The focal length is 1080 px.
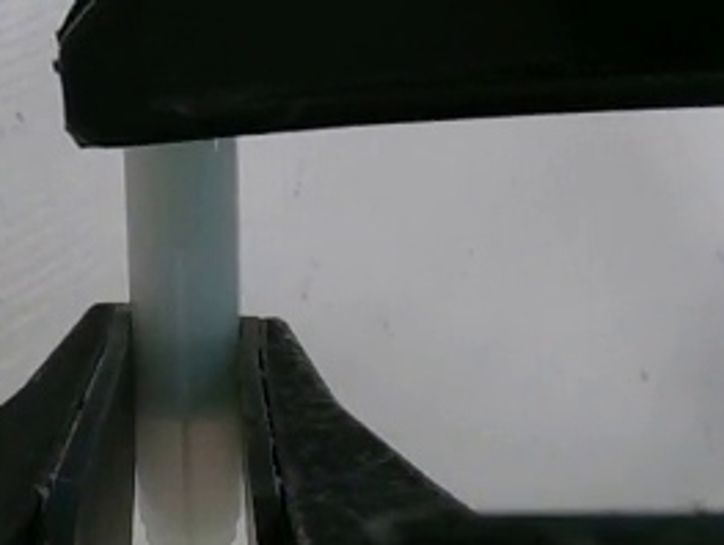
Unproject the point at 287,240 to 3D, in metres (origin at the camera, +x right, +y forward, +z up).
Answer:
(-0.023, 0.329, 0.010)

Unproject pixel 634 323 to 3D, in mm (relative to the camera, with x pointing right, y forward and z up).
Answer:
(105, 436, -19)

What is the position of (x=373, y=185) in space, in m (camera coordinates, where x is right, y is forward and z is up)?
(0.003, 0.358, 0.029)

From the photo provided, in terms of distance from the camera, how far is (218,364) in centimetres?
13.6

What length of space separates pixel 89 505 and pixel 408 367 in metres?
0.267

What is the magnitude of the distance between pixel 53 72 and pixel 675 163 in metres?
0.295

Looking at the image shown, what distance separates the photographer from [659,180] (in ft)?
1.550

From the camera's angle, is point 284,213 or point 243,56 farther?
point 284,213

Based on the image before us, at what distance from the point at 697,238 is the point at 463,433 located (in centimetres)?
17.8

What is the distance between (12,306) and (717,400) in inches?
12.08

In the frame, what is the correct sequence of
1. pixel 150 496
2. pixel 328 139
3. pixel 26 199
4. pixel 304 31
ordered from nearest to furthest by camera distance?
pixel 304 31 → pixel 150 496 → pixel 26 199 → pixel 328 139

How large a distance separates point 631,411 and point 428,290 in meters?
0.108

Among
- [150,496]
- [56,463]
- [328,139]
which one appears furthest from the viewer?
[328,139]

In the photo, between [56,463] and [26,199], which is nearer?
[56,463]

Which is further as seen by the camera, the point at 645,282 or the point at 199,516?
the point at 645,282

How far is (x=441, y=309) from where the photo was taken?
1.201 ft

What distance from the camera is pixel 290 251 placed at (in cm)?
32.9

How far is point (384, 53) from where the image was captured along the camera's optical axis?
0.114 meters

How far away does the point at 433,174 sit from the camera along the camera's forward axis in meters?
0.380

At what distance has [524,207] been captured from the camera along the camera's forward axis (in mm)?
407

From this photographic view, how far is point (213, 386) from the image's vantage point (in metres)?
0.136

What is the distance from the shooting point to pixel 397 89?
0.115m
